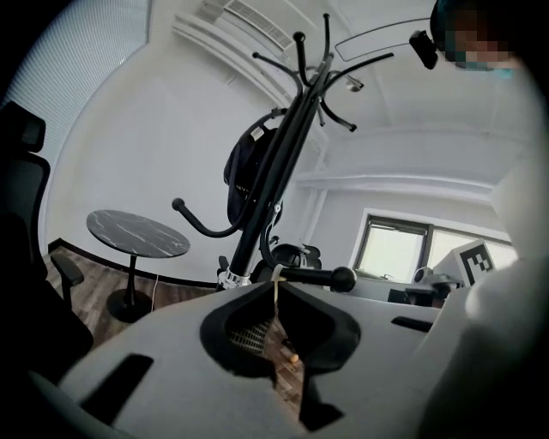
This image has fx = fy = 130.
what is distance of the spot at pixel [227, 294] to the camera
0.08 metres.
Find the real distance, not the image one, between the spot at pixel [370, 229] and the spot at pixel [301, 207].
1.14 metres.
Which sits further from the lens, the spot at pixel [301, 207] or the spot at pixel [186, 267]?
The spot at pixel [301, 207].
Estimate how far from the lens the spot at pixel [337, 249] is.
1.70 metres.
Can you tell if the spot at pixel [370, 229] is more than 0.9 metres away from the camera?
Yes.
